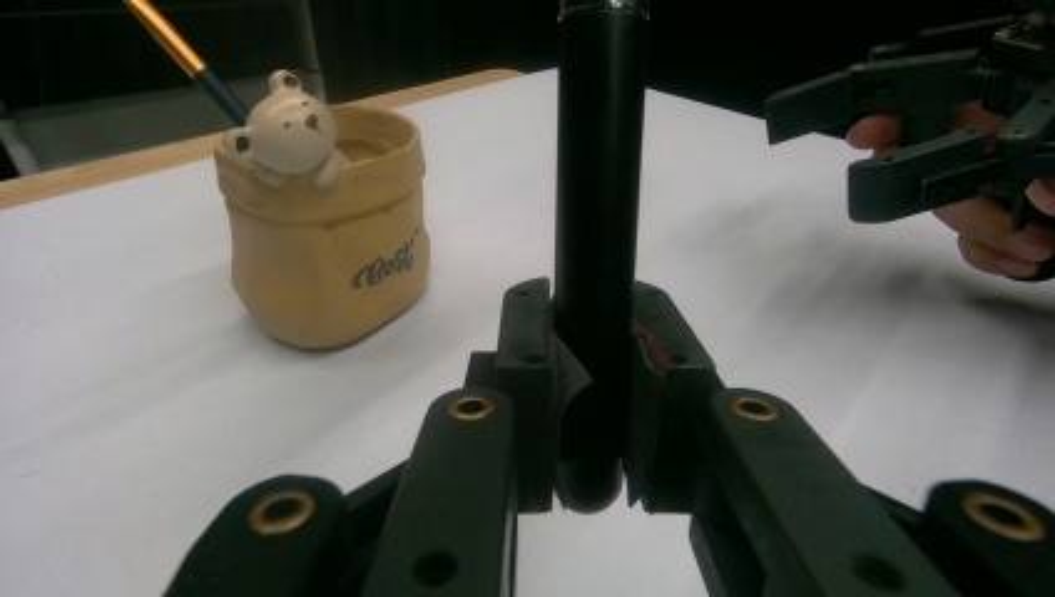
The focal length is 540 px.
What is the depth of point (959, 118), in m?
0.240
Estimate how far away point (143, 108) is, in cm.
140.8
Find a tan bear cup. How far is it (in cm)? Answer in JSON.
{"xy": [327, 217], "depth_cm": 19.2}
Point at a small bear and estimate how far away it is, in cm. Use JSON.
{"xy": [284, 143], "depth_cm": 16.6}
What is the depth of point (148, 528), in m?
0.160
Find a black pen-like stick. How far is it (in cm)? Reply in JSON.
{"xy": [180, 53], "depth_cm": 19.3}
